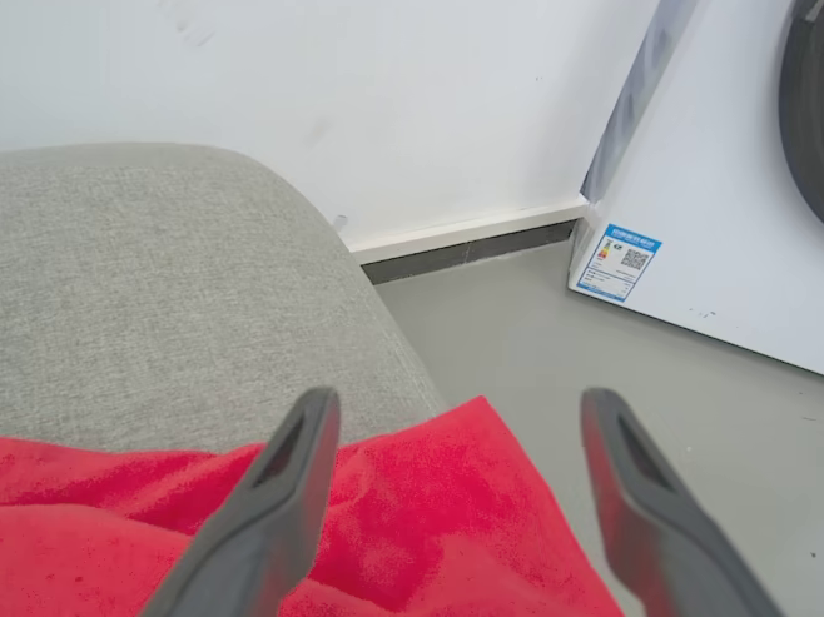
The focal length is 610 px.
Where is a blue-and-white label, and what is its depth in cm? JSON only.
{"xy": [625, 249], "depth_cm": 78.2}
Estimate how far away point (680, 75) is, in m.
0.630
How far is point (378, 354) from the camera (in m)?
0.275
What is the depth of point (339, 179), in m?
0.623
